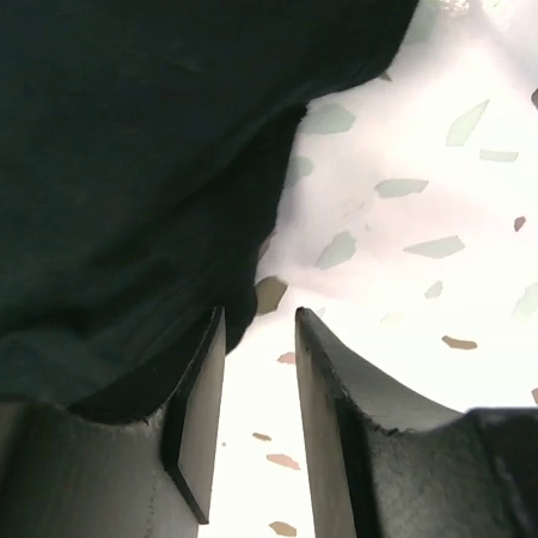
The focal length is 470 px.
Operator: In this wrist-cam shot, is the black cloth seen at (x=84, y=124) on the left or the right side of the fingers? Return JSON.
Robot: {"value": "left"}
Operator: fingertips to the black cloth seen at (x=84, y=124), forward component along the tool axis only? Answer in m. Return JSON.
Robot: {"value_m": 0.036}
